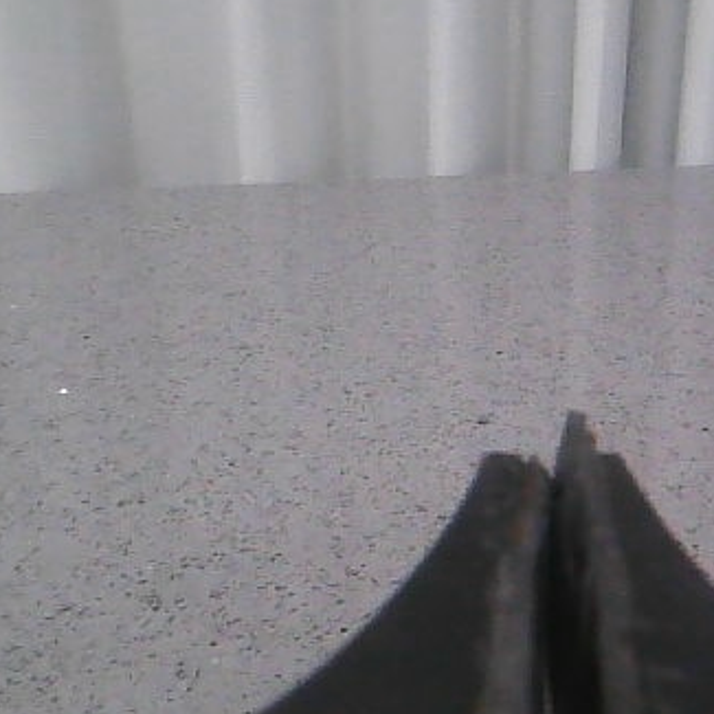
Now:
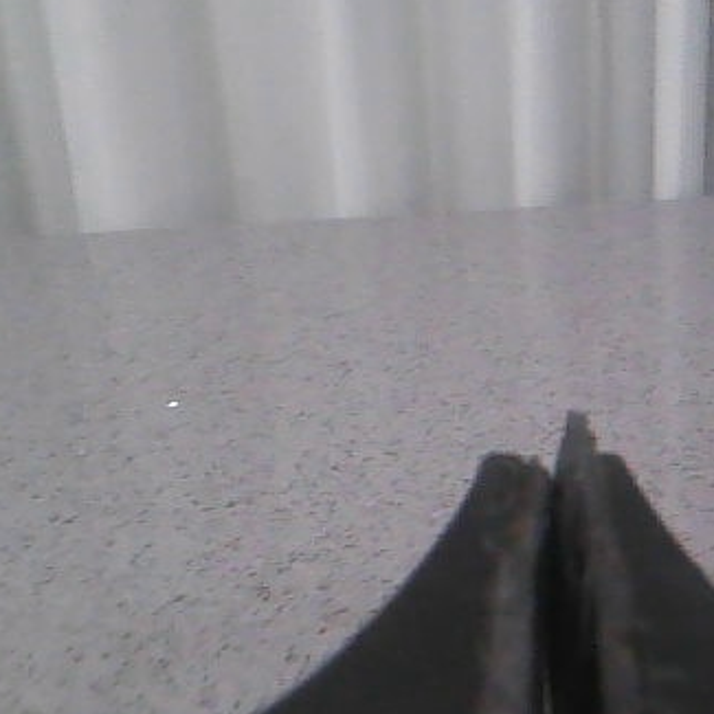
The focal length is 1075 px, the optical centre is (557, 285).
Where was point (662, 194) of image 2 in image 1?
[578, 164]
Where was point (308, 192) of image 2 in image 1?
[213, 156]
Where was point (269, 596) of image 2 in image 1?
[159, 605]
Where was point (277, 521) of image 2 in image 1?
[170, 522]
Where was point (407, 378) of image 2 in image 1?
[309, 365]
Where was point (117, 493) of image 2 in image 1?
[3, 490]
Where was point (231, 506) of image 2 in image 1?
[122, 505]
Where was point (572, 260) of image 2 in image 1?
[482, 236]
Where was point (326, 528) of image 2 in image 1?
[220, 530]
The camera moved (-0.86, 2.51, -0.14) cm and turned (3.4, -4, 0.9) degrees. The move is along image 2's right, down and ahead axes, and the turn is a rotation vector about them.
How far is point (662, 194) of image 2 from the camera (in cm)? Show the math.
In image 1: (578, 164)
Lens distortion: small
With the camera's turn undone = (578, 164) rotated by (-3.4, 4, -0.9) degrees = (652, 227)
Disparity in y = 227 - 194 = 33 px
Pixels from centre = 227 - 285 = -58 px
Depth = (focal length × move down - pixels from centre × move ahead) / disparity = (1075 × 2.51 - (-58) × (-0.14)) / 33 = (2698.25 - 8.12) / 33 = 2690.13 / 33 = 81.5 cm
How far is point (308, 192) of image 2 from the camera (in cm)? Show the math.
In image 1: (213, 156)
Lens distortion: small
With the camera's turn undone = (213, 156) rotated by (-3.4, 4, -0.9) degrees = (294, 227)
Disparity in y = 227 - 192 = 35 px
Pixels from centre = 227 - 285 = -58 px
Depth = (focal length × move down - pixels from centre × move ahead) / disparity = (1075 × 2.51 - (-58) × (-0.14)) / 35 = (2698.25 - 8.12) / 35 = 2690.13 / 35 = 76.9 cm
